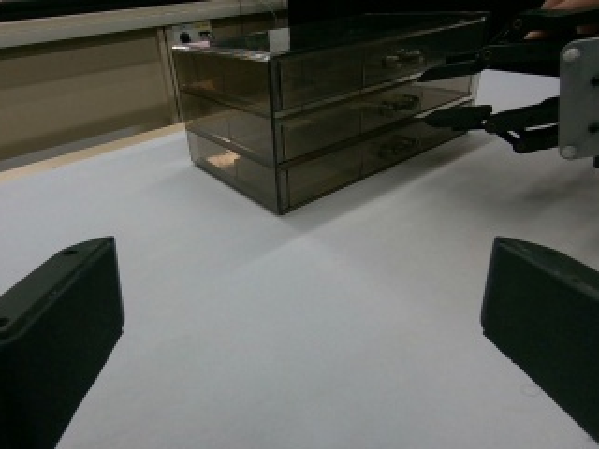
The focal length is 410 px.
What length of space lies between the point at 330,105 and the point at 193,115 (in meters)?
0.121

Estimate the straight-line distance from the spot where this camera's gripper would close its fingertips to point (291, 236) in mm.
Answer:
149

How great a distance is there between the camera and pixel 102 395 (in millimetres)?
162

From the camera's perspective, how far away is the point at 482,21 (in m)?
0.348

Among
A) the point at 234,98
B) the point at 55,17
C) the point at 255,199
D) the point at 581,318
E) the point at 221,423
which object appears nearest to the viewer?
the point at 581,318

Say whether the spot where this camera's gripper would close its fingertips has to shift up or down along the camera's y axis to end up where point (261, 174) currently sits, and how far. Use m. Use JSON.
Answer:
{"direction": "up", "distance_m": 0.042}

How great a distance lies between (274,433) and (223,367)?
0.038 metres

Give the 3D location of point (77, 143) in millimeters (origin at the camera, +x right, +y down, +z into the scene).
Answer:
(-812, -298, 1423)

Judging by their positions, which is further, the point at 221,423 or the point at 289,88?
the point at 289,88

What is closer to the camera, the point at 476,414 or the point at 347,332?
the point at 476,414

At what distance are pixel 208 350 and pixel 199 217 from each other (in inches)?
4.92

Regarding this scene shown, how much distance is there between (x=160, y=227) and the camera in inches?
10.97

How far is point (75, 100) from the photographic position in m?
1.378

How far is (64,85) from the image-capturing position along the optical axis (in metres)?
1.342

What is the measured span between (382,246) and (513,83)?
1.415 ft

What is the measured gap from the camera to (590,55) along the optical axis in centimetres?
19.2

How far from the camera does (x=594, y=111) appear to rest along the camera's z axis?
0.654ft

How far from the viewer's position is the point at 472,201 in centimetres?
29.4

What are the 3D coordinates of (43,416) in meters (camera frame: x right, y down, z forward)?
(-0.042, 0.032, 0.063)

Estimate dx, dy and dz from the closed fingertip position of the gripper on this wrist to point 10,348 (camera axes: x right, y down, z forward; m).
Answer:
(-0.042, 0.010, -0.059)

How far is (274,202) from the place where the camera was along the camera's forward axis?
28.1cm

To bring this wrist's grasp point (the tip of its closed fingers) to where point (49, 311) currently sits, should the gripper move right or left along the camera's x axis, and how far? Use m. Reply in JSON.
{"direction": "left", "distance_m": 0.042}

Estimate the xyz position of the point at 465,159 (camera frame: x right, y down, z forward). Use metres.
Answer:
(0.139, -0.055, 0.354)

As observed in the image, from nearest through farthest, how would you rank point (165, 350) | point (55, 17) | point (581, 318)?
point (581, 318) → point (165, 350) → point (55, 17)

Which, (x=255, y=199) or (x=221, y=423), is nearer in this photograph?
(x=221, y=423)

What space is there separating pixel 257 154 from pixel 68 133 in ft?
4.632

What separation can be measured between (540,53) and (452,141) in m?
0.143
